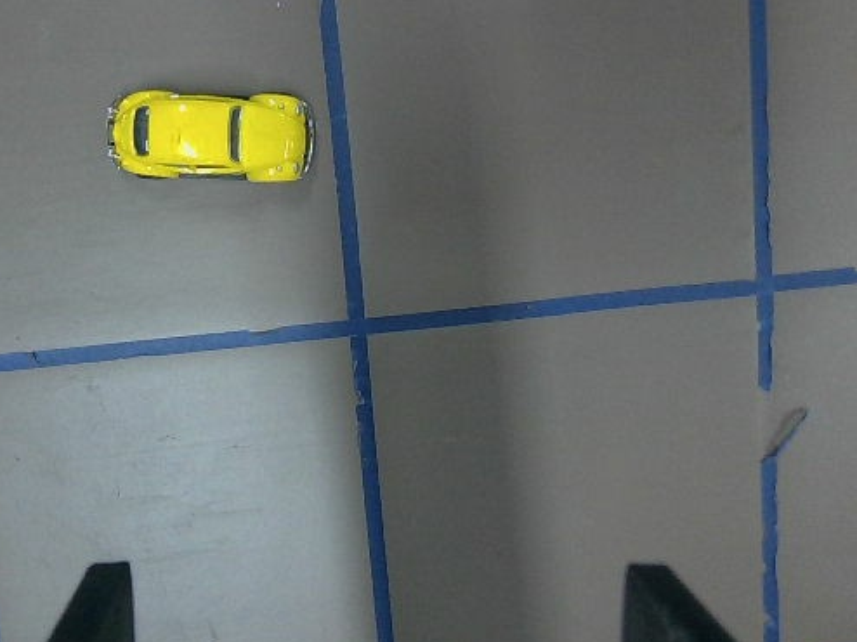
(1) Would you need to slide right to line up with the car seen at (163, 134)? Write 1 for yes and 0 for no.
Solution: 0
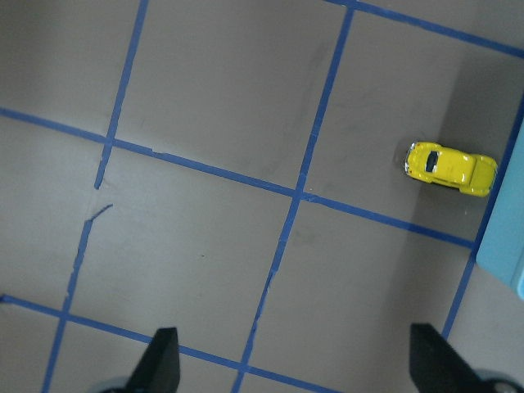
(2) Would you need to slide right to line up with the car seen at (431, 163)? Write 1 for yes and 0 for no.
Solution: 1
